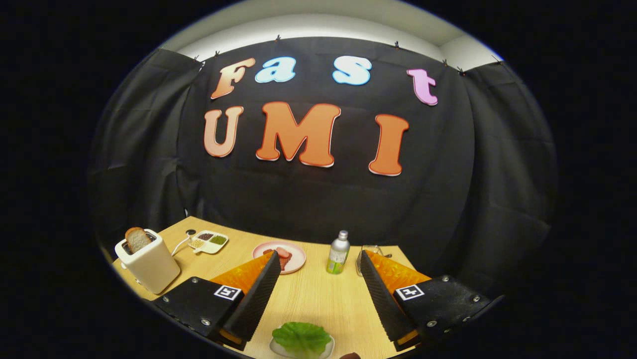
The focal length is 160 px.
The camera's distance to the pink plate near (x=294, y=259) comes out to 0.540 m.
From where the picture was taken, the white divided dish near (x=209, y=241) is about 0.516 m away.
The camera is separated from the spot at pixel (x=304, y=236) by 0.789 m.
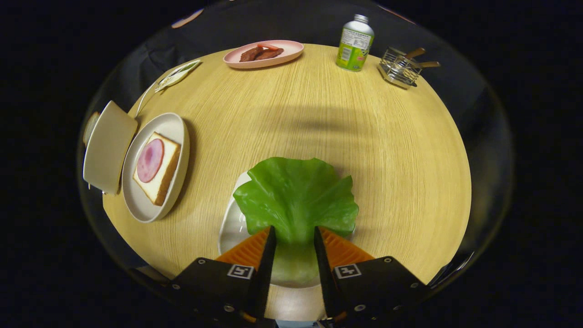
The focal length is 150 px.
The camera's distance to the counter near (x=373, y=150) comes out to 0.178 m.
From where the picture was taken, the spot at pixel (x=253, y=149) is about 0.184 m away.
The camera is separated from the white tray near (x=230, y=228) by 0.152 m.
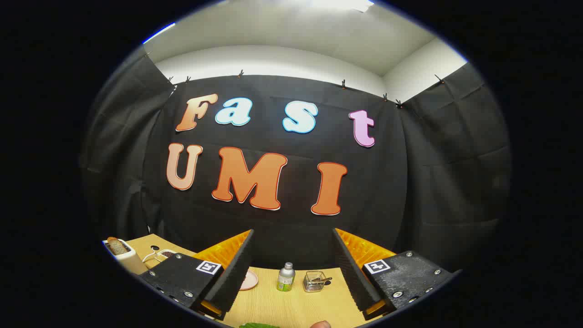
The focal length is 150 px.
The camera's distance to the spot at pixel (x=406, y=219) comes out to 0.739 m.
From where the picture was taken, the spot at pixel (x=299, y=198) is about 0.728 m away.
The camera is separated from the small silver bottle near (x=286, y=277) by 0.370 m.
